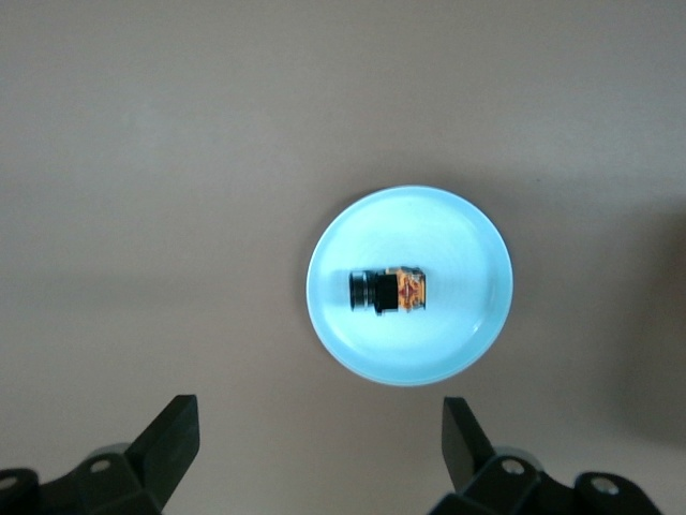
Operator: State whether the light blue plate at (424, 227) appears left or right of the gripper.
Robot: Right!
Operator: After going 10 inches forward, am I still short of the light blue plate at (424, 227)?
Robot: nope
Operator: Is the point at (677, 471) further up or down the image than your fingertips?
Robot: Down
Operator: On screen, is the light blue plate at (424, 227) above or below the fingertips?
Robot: Above
